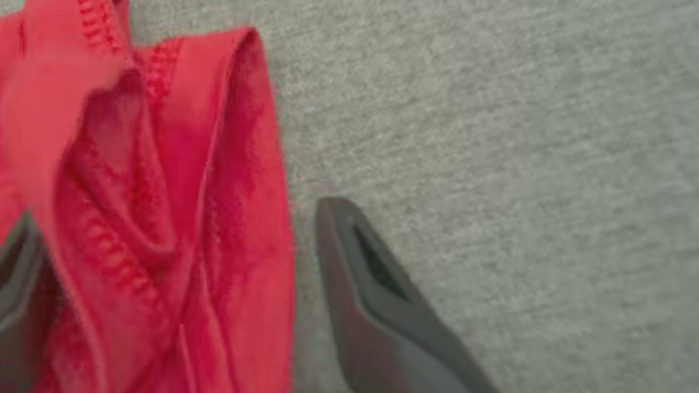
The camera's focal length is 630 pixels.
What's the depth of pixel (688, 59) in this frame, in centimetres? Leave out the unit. 11.2
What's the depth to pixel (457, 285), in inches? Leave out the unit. 4.0
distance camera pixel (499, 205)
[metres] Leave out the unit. 0.106
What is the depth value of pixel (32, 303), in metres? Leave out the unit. 0.079
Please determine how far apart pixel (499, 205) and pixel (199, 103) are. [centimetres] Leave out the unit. 5.0
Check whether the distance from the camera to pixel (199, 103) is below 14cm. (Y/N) Y
